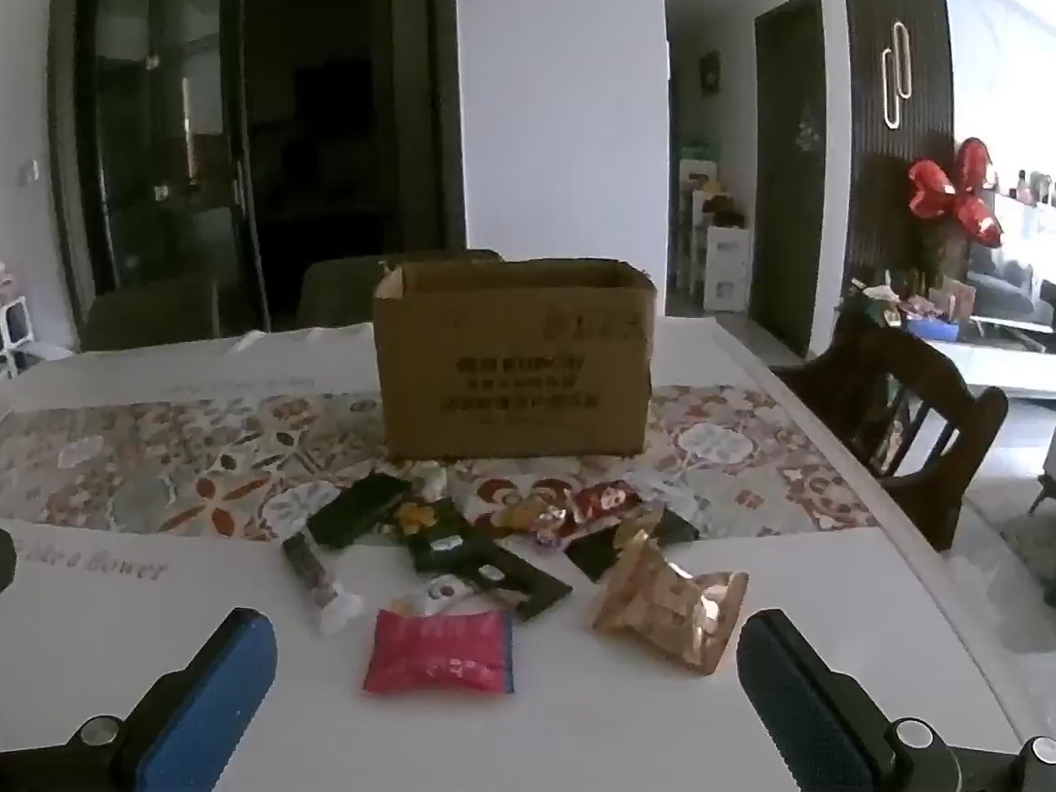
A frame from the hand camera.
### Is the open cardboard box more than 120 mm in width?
yes

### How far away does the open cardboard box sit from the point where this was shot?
about 454 mm

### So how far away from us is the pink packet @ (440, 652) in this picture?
about 283 mm

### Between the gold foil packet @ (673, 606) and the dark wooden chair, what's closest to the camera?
the gold foil packet

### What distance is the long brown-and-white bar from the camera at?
about 341 mm

